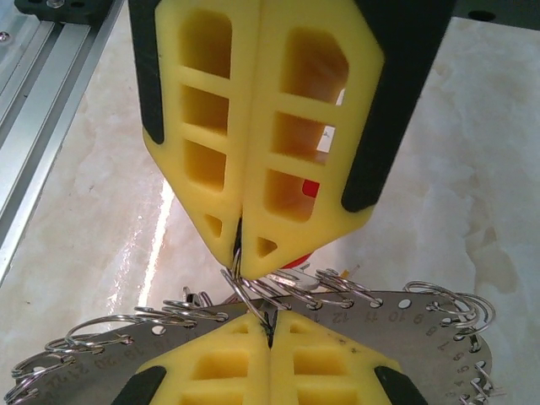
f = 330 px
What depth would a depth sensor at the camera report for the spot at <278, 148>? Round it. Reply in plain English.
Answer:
Approximately 6 centimeters.
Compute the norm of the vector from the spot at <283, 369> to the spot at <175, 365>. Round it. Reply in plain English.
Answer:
Estimated: 2 centimeters.
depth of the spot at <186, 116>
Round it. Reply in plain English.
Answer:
Roughly 7 centimeters from the viewpoint.
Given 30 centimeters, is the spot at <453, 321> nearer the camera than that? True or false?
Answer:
True
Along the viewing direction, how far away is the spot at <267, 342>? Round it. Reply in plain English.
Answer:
The spot at <267, 342> sits about 7 centimeters away.
